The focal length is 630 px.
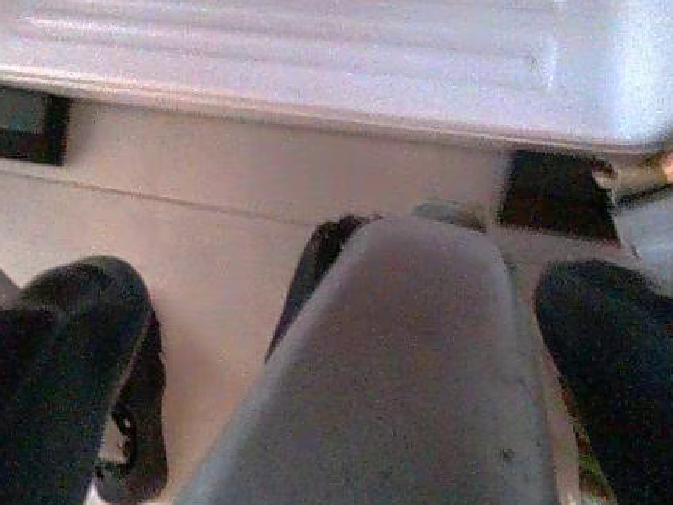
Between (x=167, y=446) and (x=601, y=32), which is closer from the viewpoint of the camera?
(x=601, y=32)

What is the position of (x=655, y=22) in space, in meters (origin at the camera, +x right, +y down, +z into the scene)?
(0.167, -0.121, 0.331)

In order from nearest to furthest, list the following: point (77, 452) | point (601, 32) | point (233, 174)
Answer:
point (77, 452) → point (601, 32) → point (233, 174)

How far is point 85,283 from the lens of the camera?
88 mm

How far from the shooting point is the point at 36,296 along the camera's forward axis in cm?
7.9

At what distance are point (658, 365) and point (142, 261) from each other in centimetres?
54.5

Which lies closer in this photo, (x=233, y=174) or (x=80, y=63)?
(x=80, y=63)

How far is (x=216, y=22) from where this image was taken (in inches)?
15.53

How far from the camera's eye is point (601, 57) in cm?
35.5

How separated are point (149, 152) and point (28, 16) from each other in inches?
6.13

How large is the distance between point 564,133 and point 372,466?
1.045 ft

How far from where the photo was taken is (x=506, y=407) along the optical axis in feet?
0.288

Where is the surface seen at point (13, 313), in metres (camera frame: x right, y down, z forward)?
(-0.038, 0.007, 0.075)

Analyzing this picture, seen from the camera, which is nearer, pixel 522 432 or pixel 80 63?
pixel 522 432

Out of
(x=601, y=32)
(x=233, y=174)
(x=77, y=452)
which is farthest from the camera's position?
(x=233, y=174)

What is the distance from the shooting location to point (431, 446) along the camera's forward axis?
88 mm

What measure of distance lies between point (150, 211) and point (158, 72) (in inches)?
7.32

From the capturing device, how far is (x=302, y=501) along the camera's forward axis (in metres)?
0.085

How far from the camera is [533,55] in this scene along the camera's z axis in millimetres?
362

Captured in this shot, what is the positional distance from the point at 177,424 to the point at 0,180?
11.15 inches

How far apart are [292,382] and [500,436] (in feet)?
0.107

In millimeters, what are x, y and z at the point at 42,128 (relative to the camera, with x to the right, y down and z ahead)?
(-247, -104, 521)

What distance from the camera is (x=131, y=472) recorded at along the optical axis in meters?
0.556
